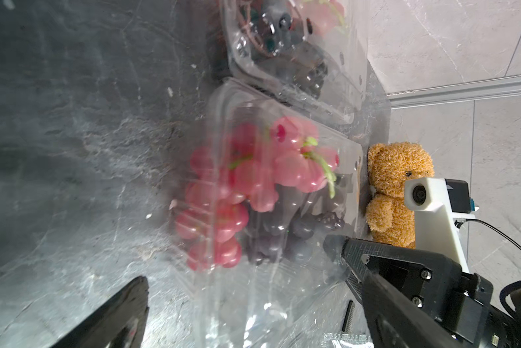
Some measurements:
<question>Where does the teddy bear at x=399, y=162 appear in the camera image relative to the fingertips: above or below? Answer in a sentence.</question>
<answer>The teddy bear at x=399, y=162 appears above the fingertips in the camera image.</answer>
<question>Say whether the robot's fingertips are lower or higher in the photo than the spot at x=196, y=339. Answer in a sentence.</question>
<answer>In the photo, the robot's fingertips appear higher than the spot at x=196, y=339.</answer>
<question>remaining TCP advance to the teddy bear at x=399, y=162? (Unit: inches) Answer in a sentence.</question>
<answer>The fingertips would draw level with the teddy bear at x=399, y=162 after a forward move of 13.0 in.</answer>
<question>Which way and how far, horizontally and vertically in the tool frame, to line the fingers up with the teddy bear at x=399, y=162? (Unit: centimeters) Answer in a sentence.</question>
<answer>The in-plane displacement from the gripper axis to the teddy bear at x=399, y=162 amounts to 28.2 cm right and 10.2 cm down.</answer>
